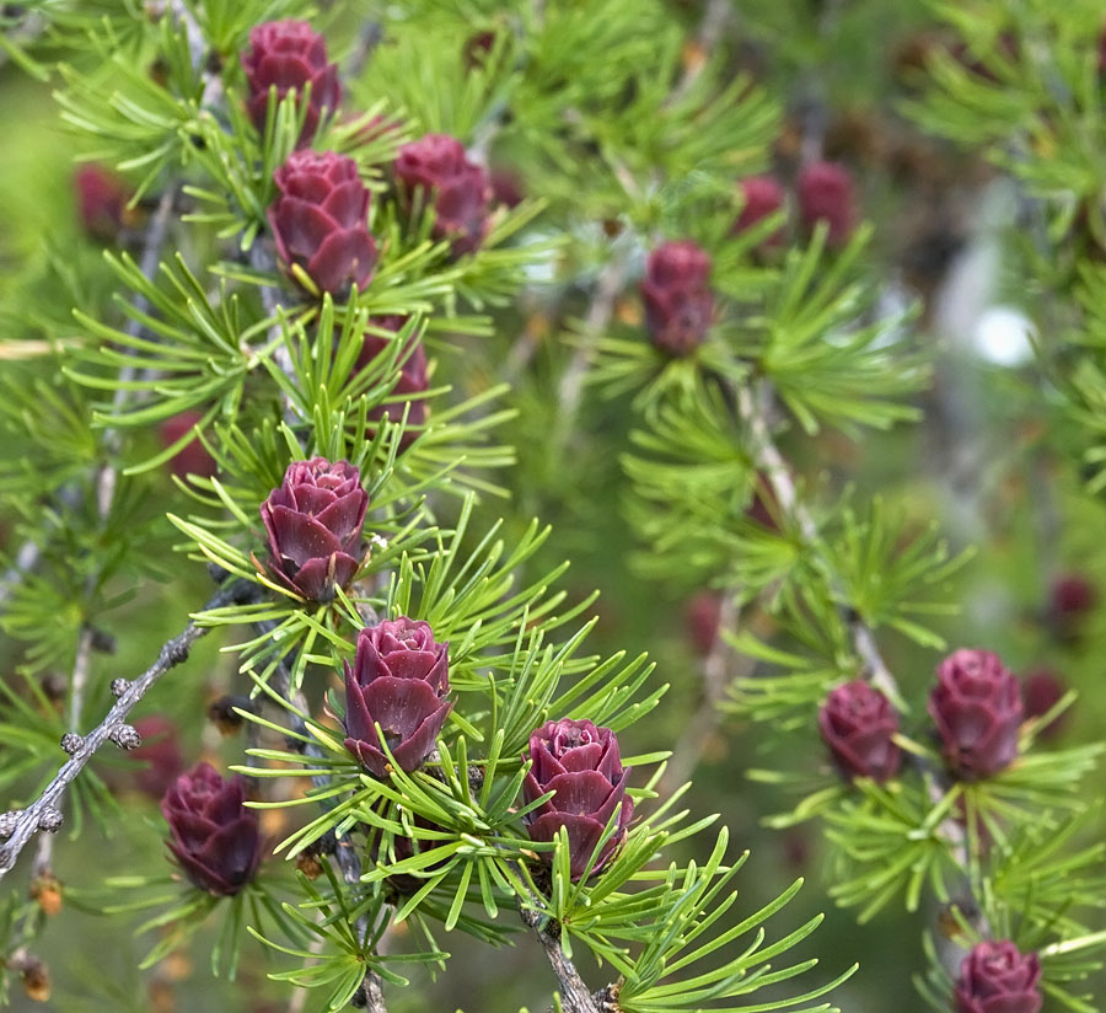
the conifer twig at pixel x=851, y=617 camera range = 23.1 cm
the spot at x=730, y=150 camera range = 27.2 cm
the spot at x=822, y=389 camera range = 25.3 cm
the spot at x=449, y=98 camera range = 23.8 cm
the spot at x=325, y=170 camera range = 18.8 cm
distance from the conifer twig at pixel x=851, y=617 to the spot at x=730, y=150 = 8.1 cm
